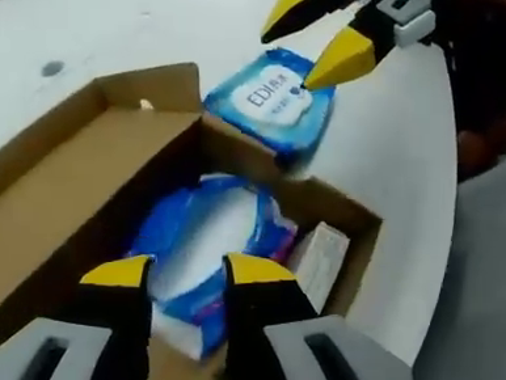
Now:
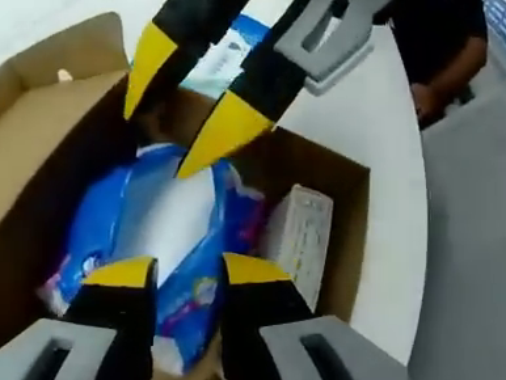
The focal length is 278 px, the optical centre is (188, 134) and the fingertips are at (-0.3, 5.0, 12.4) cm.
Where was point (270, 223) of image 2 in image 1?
[296, 250]
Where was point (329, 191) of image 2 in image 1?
[347, 232]
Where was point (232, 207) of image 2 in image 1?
[267, 233]
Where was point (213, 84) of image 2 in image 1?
[271, 125]
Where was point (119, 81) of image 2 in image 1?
[194, 122]
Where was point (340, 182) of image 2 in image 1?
[357, 226]
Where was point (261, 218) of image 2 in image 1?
[291, 245]
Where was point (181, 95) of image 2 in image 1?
[243, 135]
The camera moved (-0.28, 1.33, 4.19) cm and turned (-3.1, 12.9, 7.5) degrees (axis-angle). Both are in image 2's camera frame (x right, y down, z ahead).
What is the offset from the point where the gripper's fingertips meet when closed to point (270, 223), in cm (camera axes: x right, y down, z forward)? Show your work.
Match in image 1: (296, 250)
Lens distortion: too large to triangulate
Depth ≈ 15.6 cm
Right of the camera ≈ 4.9 cm
Down from the camera ≈ 5.4 cm
Offset = (right, down, depth) - fingertips = (4.9, 5.4, 15.6) - (-0.3, 5.0, 12.4) = (5.2, 0.4, 3.2) cm
Between the fingers? no
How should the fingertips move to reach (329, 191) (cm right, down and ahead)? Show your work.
Match in image 1: (347, 232)
Lens distortion: too large to triangulate
Depth ≈ 14.8 cm
Right of the camera ≈ 8.4 cm
Down from the camera ≈ 3.5 cm
Offset = (right, down, depth) - fingertips = (8.4, 3.5, 14.8) - (-0.3, 5.0, 12.4) = (8.7, -1.5, 2.4) cm
Between the fingers? no
